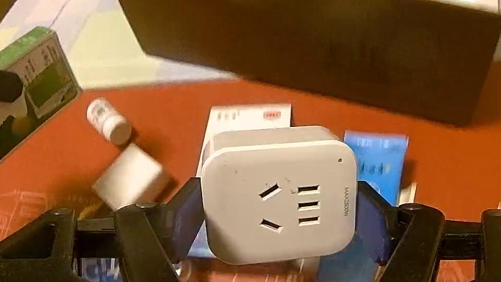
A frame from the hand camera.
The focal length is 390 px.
To grasp the white square socket adapter seen at <278, 189>, the gripper must open about 0.050m.
